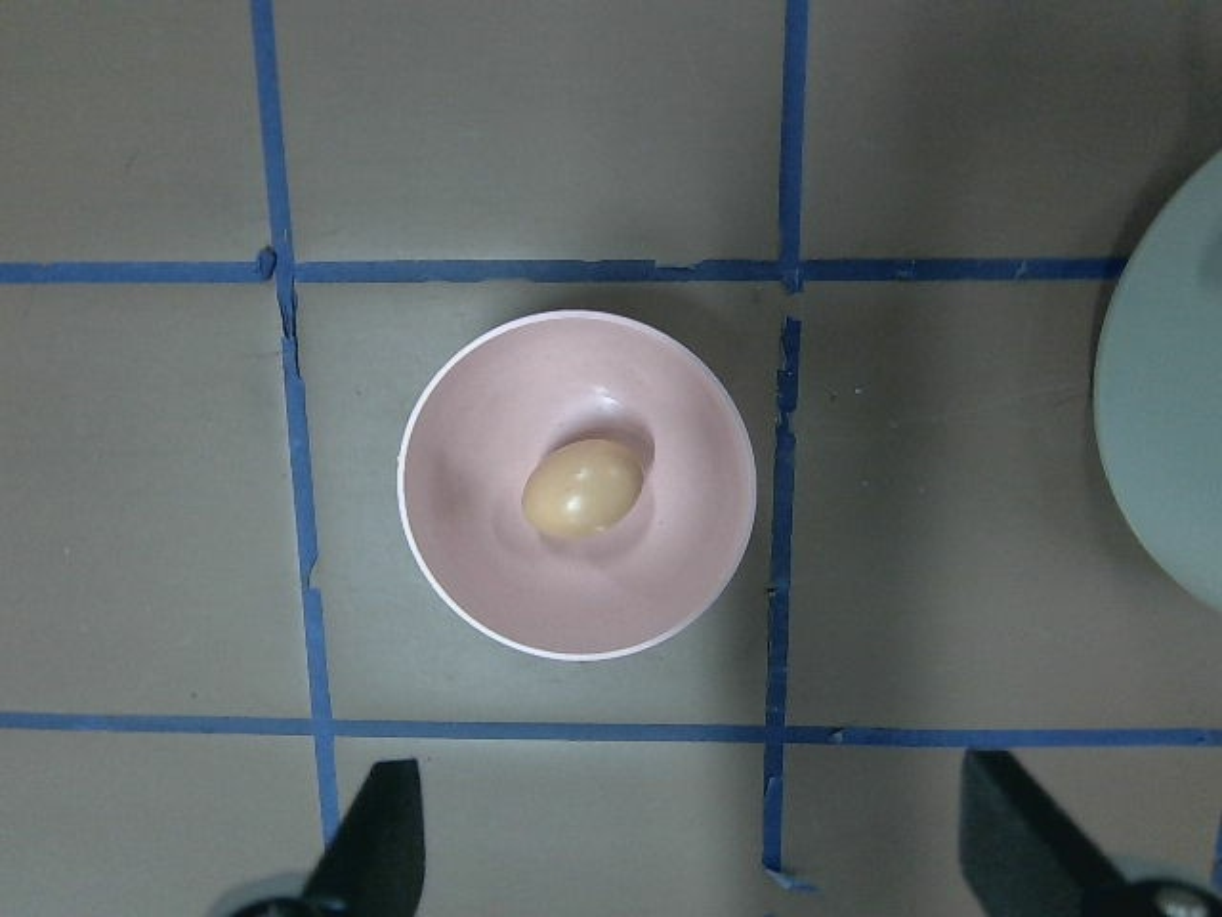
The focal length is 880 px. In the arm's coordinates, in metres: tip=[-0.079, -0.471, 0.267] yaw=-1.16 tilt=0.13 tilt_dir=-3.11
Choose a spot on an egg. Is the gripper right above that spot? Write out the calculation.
Egg: at (583, 488)
Spot straight below the gripper: (669, 457)
Error right in the image ≈ -0.039 m
Error up in the image ≈ -0.009 m
Image right, in the arm's axes = (cos(yaw), sin(yaw)) = (cos(-1.16), sin(-1.16)) = (0.399, -0.917)
Image up, in the arm's axes = (-sin(yaw), cos(yaw)) = (0.917, 0.399)
Move = error right × image right + error up × image up = -0.039 × (0.399, -0.917) + (-0.009) × (0.917, 0.399) = (-0.024, 0.032) m
Target = tip + move = (-0.079, -0.471) + (-0.024, 0.032) = (-0.103, -0.439) m
Distance to move = √((-0.024)² + 0.032²) = 0.040 m
Lined up (within 0.02 m)? 0.040 ≥ 0.02, so no
